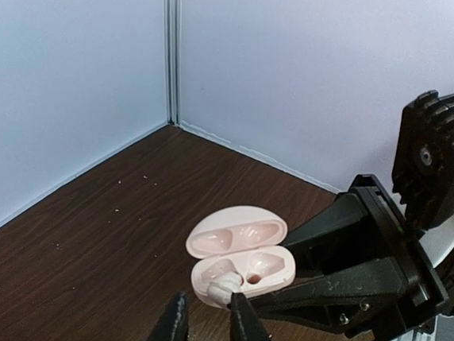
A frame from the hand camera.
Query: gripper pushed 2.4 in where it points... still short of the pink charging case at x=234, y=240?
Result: no
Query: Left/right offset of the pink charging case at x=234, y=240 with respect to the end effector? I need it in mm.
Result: Best guess: 11 mm to the right.
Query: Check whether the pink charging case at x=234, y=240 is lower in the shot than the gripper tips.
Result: No.
